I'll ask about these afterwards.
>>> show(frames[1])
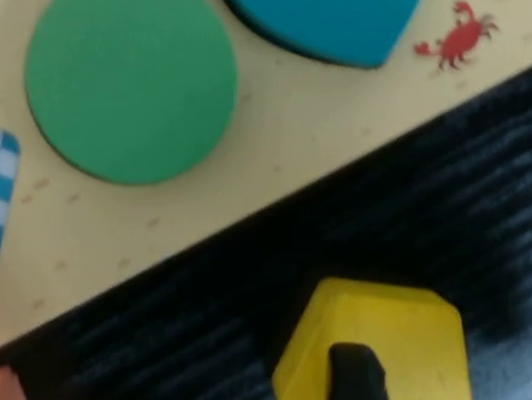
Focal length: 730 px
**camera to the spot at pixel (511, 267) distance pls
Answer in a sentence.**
The spot at pixel (511, 267) lies at roughly 5.7 inches from the camera.

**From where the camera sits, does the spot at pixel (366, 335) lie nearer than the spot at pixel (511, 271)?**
yes

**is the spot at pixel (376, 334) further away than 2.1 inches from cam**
yes

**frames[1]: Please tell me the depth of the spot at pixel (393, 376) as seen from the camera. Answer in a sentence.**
The spot at pixel (393, 376) sits 4.9 inches from the camera.

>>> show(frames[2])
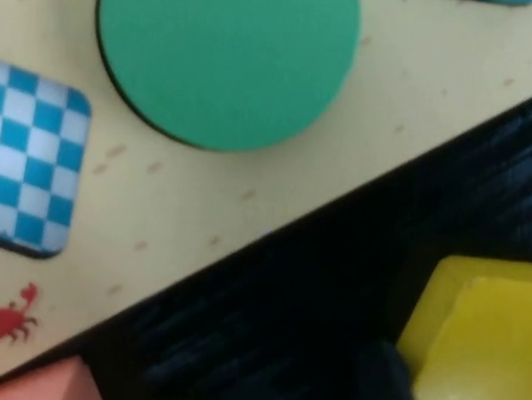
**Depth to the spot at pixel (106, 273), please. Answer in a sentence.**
In this image, the depth of the spot at pixel (106, 273) is roughly 4.2 inches.

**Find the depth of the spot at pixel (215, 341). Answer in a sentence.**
As far as I can tell, the spot at pixel (215, 341) is 4.6 inches from the camera.

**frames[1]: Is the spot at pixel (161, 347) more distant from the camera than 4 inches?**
yes

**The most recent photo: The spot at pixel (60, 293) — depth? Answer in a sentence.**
The range from the camera to the spot at pixel (60, 293) is 4.2 inches.

